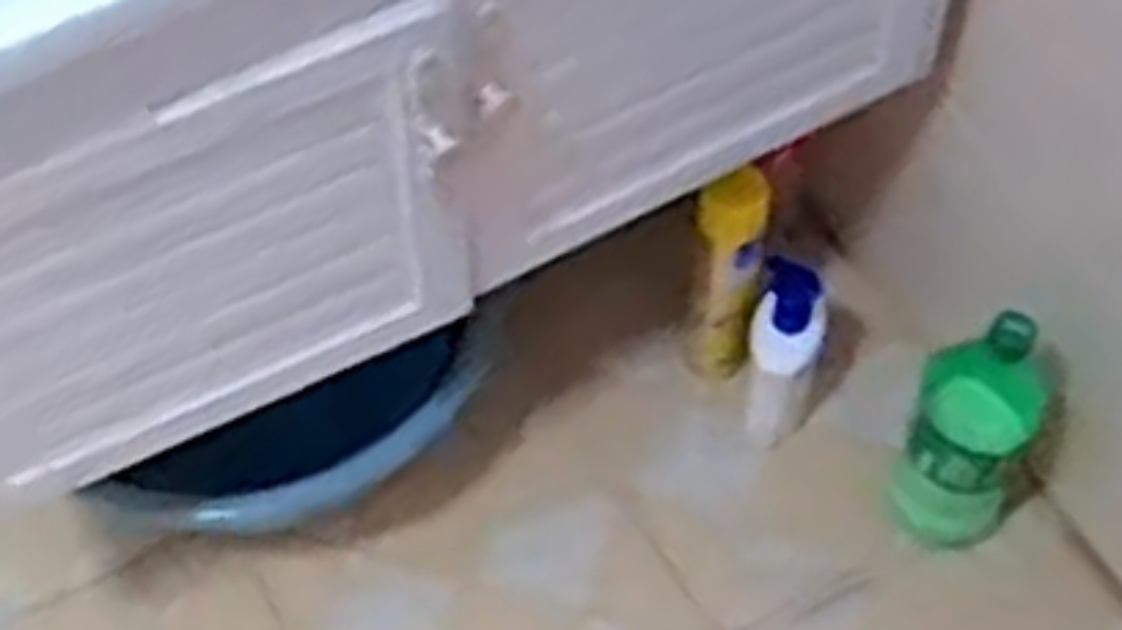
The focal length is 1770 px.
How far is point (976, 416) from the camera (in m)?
1.305
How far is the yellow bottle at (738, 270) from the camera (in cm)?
144.4
